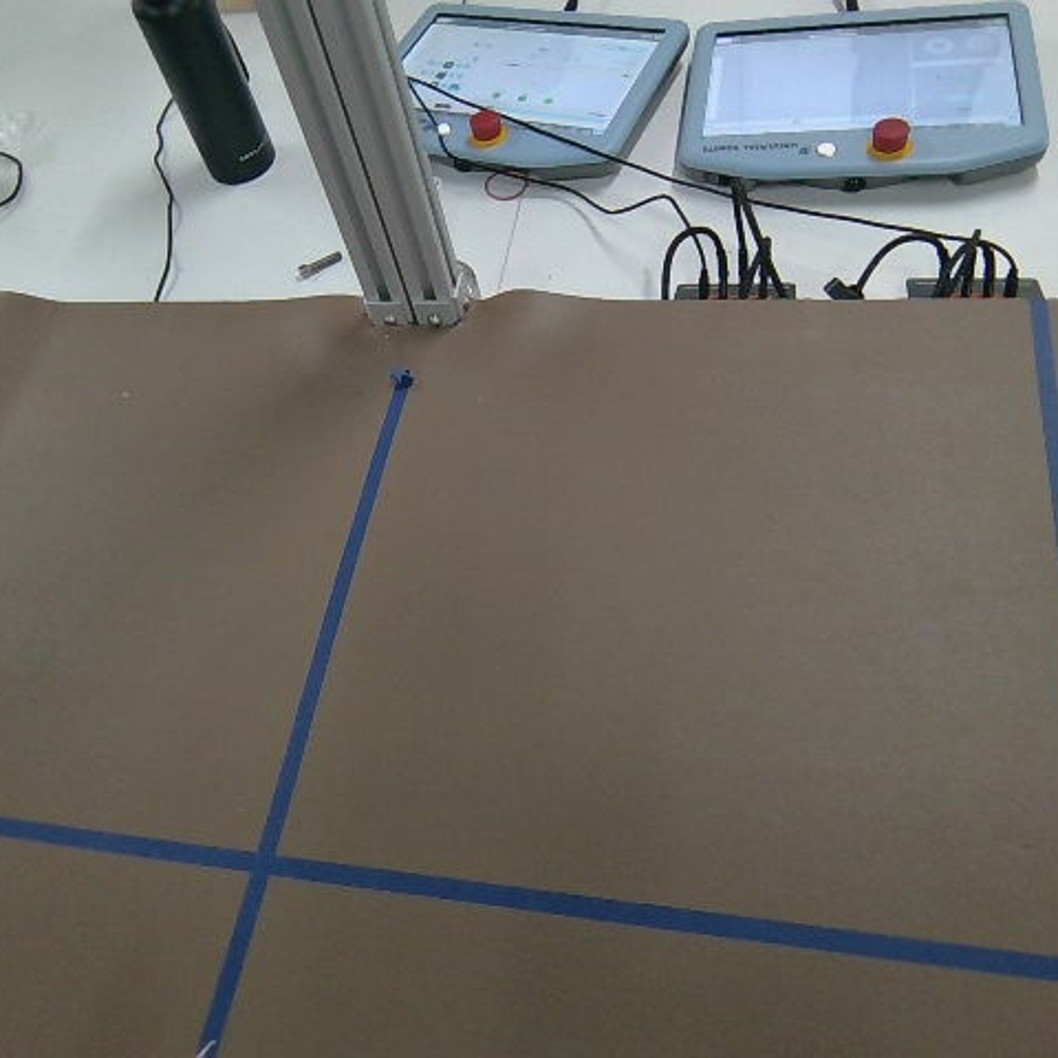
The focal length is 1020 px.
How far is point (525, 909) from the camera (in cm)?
48.3
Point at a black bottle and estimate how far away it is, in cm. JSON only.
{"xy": [188, 38], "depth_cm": 91.7}
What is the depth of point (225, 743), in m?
0.56
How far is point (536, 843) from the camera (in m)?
0.50
